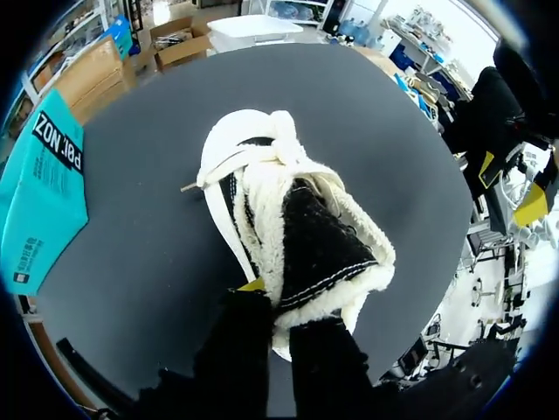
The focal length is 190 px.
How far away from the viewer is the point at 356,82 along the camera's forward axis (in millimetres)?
342

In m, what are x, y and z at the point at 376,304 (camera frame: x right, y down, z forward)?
(0.128, 0.132, 0.198)

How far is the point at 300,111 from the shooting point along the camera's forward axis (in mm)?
268

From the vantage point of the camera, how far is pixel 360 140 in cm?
27.4

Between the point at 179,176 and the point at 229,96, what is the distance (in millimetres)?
156

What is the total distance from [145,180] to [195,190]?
0.08m

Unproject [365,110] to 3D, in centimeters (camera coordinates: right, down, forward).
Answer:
(16.8, -19.1, 30.7)

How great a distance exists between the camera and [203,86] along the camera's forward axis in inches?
10.02

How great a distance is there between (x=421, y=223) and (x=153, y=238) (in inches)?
15.72

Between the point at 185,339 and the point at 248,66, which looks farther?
the point at 248,66

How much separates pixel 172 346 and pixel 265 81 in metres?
0.42

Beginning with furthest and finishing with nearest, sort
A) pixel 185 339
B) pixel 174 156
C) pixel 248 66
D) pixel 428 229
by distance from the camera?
pixel 248 66 > pixel 428 229 > pixel 174 156 > pixel 185 339

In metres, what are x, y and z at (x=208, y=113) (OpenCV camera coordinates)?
(-0.110, -0.139, 0.237)

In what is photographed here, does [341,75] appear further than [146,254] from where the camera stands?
Yes

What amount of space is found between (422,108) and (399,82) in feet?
0.71

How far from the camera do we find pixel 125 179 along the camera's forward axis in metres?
0.18

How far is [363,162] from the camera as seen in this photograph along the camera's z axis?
0.26 metres

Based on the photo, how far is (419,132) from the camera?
0.34 metres

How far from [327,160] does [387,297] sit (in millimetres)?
213

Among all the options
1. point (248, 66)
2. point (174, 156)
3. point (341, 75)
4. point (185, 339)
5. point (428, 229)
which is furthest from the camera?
point (341, 75)

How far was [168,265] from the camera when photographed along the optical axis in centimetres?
17.0

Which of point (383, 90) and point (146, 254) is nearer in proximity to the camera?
point (146, 254)

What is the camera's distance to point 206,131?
22.7 centimetres
